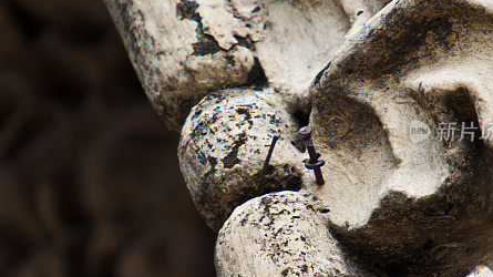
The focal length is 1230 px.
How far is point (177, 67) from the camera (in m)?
0.77
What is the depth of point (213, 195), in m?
0.72
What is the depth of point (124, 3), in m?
0.82
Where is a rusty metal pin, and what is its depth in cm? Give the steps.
Position in the image: (266, 164)
Edges: (258, 193), (275, 134)
Size in the image = √((275 - 258)² + (193 - 134)²) = 61 px
True size ≈ 3.5 cm
Depth = focal length · true size / size in the image = 1230 · 3.5 / 61 = 70.6 cm
